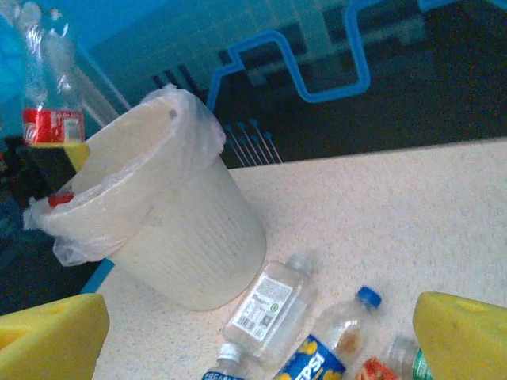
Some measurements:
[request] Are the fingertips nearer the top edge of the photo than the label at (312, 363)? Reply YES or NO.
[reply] YES
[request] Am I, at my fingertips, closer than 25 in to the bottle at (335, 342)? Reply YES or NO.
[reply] YES
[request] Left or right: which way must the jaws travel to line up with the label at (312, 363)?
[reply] right
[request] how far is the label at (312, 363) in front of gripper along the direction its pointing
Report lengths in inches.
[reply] about 6.4 in
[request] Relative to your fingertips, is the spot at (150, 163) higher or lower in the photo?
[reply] higher
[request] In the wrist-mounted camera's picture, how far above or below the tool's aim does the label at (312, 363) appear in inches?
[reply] 10.2 in down
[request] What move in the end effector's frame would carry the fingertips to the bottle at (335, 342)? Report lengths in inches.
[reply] 3.7 in right, then 9.8 in down, then 7.2 in forward
